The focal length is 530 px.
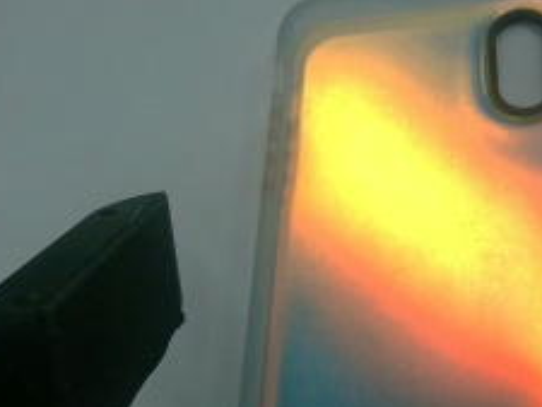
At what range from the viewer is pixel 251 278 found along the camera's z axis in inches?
5.00

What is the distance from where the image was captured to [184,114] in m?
0.153

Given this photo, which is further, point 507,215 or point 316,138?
point 316,138

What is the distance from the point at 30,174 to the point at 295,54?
0.269 ft

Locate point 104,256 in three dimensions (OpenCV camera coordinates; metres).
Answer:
(-0.023, 0.008, 0.079)

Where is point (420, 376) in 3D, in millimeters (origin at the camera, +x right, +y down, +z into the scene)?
(29, 34, 97)

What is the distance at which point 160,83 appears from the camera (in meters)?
0.161

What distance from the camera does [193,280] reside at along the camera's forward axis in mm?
132

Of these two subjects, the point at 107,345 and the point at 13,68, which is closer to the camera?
the point at 107,345

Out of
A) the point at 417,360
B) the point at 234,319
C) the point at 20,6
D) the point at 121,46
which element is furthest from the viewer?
the point at 20,6

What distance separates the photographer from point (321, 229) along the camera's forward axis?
4.97 inches

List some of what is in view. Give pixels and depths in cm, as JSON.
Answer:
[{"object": "case", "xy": [432, 181], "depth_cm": 12.1}]

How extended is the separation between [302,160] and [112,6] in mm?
89

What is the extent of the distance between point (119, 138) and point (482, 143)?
9.9cm

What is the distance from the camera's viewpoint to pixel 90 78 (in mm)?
170

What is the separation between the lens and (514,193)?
11.3 cm

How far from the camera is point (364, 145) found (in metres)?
0.131

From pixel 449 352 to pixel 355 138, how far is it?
58mm
